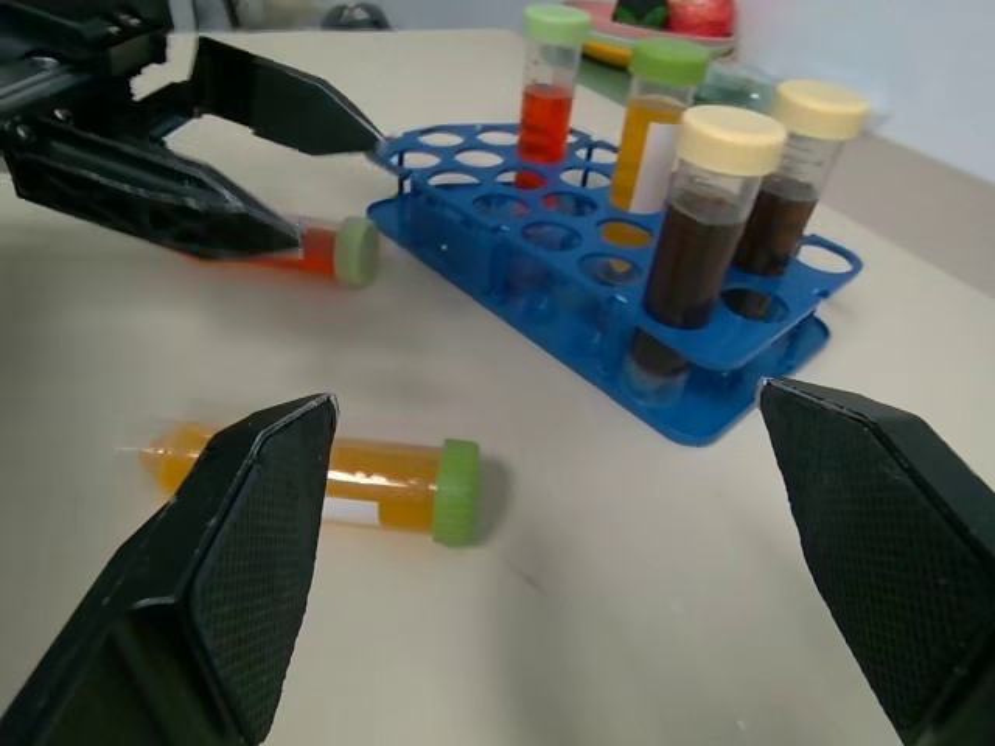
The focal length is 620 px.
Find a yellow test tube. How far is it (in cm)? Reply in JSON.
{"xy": [669, 69], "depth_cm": 26.1}
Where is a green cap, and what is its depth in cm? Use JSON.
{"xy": [551, 24], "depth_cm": 29.6}
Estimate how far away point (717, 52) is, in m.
0.666
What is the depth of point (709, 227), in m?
0.211
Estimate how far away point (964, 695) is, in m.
0.060
